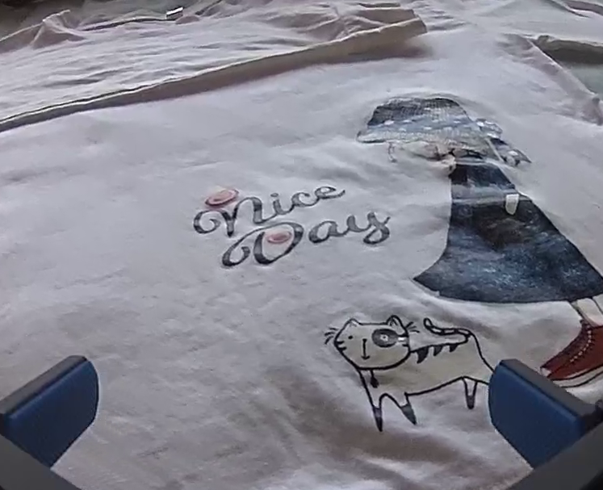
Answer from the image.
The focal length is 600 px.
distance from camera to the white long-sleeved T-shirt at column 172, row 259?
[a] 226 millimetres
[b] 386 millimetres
a

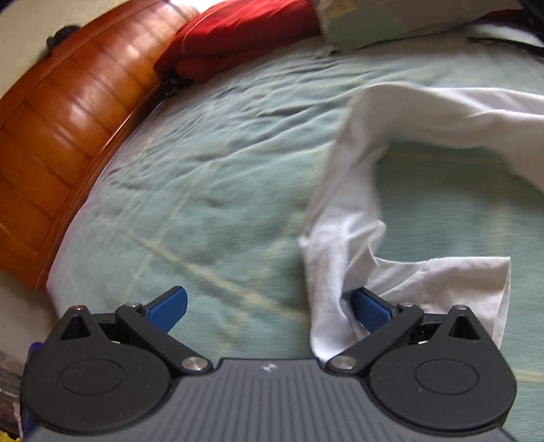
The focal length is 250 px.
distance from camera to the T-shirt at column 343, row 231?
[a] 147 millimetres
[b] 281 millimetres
a

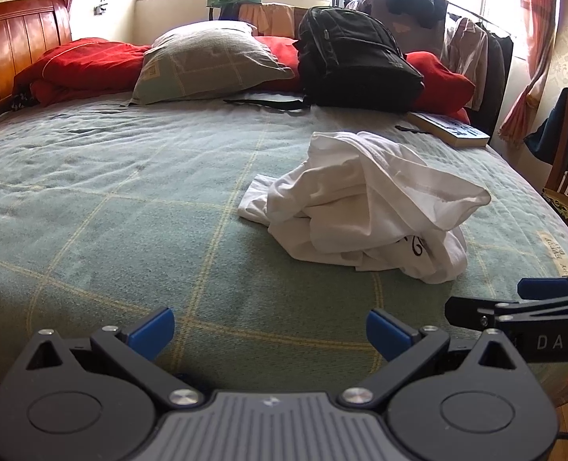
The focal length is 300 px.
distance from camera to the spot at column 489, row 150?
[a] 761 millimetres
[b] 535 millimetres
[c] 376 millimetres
a

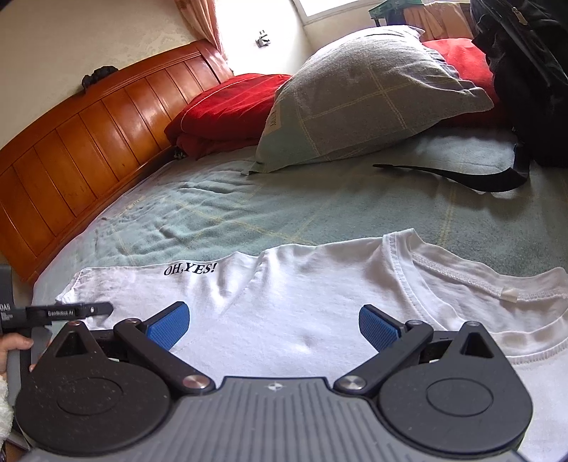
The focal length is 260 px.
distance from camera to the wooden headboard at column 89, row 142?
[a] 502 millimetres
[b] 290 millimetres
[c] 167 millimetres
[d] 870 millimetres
d

